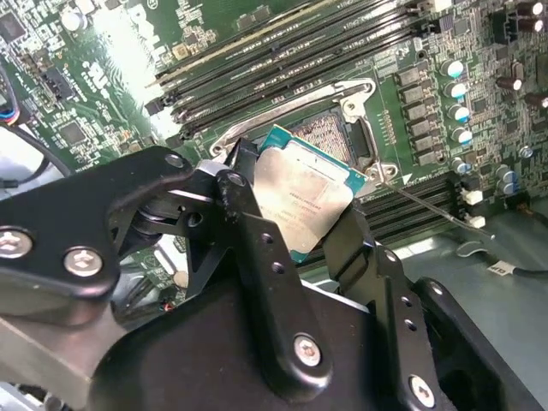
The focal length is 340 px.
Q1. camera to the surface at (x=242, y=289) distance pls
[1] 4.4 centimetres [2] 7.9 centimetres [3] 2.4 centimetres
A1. 2

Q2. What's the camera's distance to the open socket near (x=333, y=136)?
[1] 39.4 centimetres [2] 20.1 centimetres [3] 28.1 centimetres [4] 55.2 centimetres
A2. 2

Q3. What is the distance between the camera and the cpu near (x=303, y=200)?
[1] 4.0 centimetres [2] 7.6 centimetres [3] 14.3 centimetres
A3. 3

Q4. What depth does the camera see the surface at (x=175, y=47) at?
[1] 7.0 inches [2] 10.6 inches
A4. 1

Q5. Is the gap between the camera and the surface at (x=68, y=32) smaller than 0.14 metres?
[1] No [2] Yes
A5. 1

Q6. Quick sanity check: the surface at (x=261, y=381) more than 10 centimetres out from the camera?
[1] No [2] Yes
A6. 1

